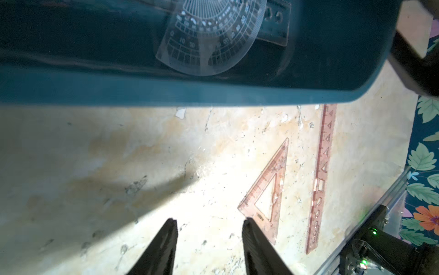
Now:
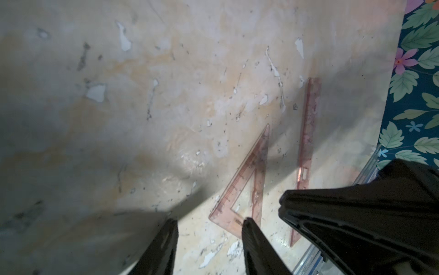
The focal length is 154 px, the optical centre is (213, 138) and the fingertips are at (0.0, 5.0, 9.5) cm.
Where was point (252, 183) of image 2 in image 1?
[272, 186]
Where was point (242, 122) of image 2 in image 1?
[267, 135]
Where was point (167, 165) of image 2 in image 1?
[213, 162]
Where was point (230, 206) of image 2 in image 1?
[254, 202]
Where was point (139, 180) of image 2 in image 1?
[196, 171]
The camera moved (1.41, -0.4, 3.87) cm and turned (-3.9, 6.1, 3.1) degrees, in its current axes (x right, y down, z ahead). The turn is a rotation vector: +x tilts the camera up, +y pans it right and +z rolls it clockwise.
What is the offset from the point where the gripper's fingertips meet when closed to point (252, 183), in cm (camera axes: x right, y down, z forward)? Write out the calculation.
Match in image 1: (272, 186)
Lens distortion: small, but non-square pixels can throw off triangulation
Estimated depth ≈ 13.7 cm
Right of the camera ≈ 3.5 cm
Down from the camera ≈ 3.8 cm
Offset = (right, down, depth) − fingertips = (3.5, 3.8, 13.7) − (0.0, 5.0, 9.5) = (3.5, -1.2, 4.2) cm
Between the fingers? no
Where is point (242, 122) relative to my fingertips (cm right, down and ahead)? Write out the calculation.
Match in image 1: (267, 135)
Lens distortion: small
Without the rotation = (267, 135) rotated by (3.9, -6.1, -3.1) degrees = (249, 122)
Parallax in x = 249 − 242 = 7 px, too small to triangulate
Estimated depth ≈ 11.6 cm
Right of the camera = (x − centre x) × depth ÷ focal length = (242 − 213) × 11.6 ÷ 154 = 2.2 cm
Down from the camera = (y − centre y) × depth ÷ focal length = (122 − 138) × 11.6 ÷ 154 = -1.2 cm
Offset = (right, down, depth) − fingertips = (2.2, -1.2, 11.6) − (0.0, 5.0, 9.5) = (2.2, -6.2, 2.1) cm
Between the fingers? no
